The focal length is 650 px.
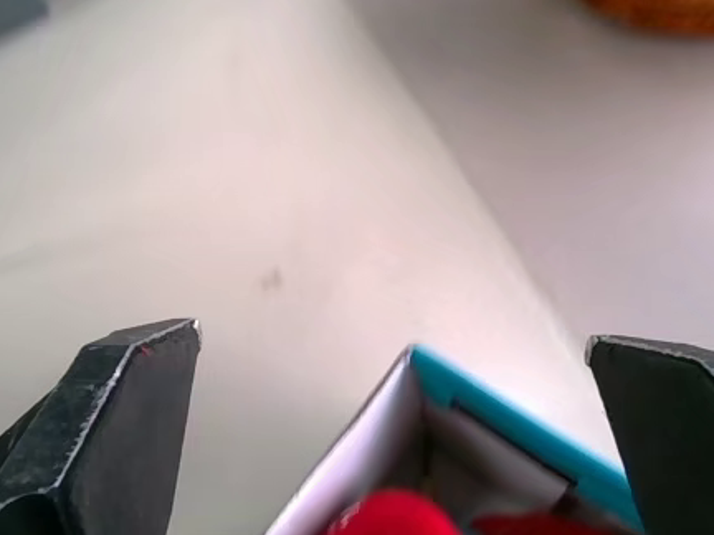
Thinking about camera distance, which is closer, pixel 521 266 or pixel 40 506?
pixel 40 506

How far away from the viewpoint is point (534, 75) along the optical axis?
33.0cm

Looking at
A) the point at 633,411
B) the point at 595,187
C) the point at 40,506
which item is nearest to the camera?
the point at 40,506

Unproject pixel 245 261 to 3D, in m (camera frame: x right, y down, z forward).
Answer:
(-0.051, -0.002, 0.301)

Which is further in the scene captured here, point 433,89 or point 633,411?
point 433,89

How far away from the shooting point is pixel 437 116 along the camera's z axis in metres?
0.33

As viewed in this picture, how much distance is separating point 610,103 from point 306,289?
6.58 inches

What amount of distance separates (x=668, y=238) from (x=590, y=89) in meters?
0.09

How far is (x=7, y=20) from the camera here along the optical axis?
0.42m

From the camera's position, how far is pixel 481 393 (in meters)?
0.17

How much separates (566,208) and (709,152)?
0.222ft

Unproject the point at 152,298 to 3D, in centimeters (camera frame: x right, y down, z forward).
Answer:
(-9.3, 1.4, 29.7)

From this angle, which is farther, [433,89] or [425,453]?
[433,89]

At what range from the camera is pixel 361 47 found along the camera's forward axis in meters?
0.36

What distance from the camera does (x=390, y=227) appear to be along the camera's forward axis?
0.980 ft

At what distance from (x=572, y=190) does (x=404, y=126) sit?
0.287 ft

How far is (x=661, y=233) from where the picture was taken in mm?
275

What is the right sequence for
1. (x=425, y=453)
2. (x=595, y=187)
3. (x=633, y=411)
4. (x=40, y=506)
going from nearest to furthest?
1. (x=40, y=506)
2. (x=633, y=411)
3. (x=425, y=453)
4. (x=595, y=187)

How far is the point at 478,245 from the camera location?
286 millimetres

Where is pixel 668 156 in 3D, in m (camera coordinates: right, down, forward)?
(0.137, -0.049, 0.294)

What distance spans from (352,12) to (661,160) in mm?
188

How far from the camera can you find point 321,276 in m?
0.29

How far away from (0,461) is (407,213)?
0.825ft
